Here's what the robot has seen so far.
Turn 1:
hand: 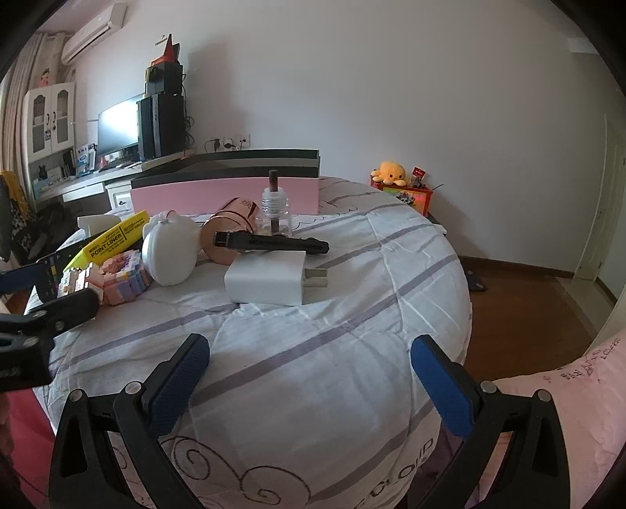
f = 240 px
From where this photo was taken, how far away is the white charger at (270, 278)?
Around 0.143 m.
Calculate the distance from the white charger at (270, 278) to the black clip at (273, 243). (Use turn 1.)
Around 0.033 m.
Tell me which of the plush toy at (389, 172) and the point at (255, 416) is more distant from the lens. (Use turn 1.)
The plush toy at (389, 172).
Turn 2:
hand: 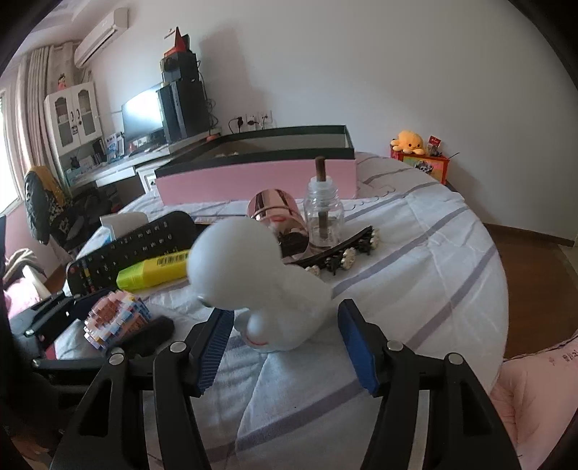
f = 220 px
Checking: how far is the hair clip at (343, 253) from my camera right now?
Around 0.152 m.
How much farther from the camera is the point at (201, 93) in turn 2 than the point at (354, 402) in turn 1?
0.995 m.
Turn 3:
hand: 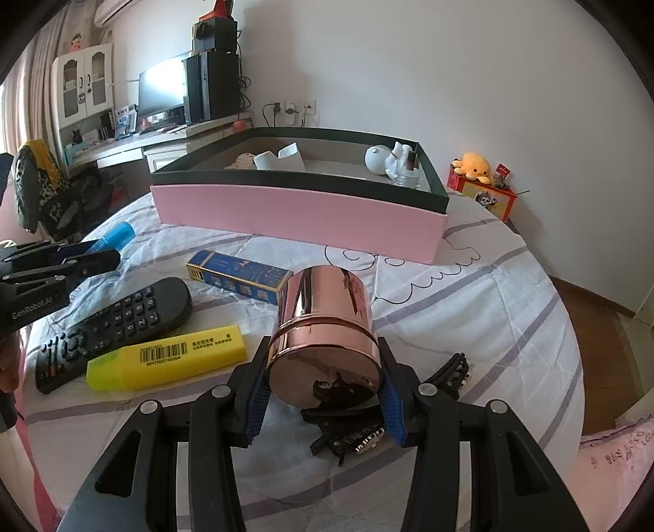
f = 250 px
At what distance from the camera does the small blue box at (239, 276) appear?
Around 0.157 m.
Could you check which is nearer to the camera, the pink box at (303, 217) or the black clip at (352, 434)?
The black clip.
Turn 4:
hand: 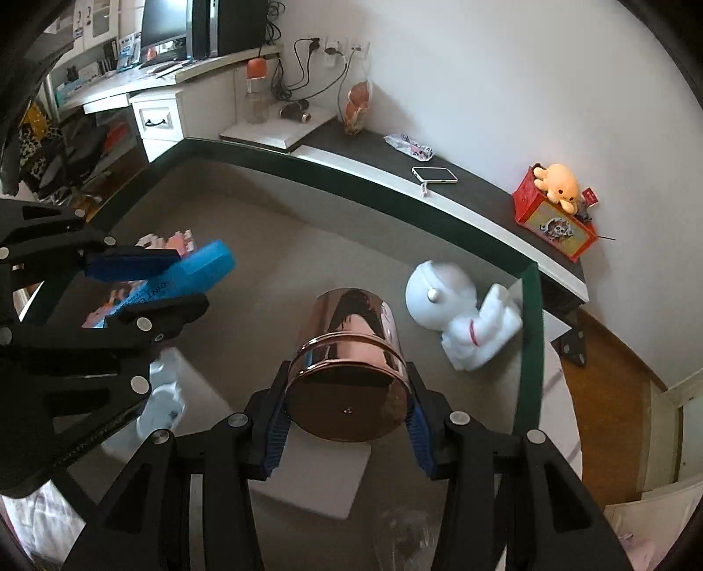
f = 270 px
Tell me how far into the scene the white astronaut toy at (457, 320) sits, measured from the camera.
Around 0.136 m.
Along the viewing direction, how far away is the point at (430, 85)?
Around 0.698 m.
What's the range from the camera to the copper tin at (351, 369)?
Around 0.081 m.
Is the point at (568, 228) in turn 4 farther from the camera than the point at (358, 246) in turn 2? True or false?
True.
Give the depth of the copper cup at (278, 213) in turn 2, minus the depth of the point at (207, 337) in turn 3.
0.033 m.
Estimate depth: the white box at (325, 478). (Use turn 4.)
Around 0.099 m.
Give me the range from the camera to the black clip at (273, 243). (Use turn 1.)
Around 0.166 m.
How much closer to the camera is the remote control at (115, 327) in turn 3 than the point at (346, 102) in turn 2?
0.937 m.
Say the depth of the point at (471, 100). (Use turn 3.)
Around 0.813 m.
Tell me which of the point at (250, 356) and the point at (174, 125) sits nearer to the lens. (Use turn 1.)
The point at (250, 356).
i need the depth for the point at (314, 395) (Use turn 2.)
Around 0.084 m.
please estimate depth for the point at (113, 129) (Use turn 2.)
Around 1.459 m.
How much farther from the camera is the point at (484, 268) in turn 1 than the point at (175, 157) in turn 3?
0.715 m.
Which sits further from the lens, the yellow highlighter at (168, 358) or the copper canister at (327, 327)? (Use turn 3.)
The yellow highlighter.
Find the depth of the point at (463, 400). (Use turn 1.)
Around 0.061 m.
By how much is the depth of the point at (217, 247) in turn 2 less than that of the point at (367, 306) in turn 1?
0.069 m.
